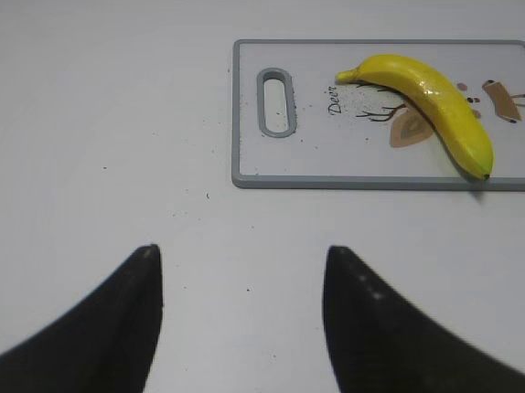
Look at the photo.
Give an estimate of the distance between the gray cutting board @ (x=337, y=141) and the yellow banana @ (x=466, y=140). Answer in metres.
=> 0.114 meters
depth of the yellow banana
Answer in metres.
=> 0.414 meters
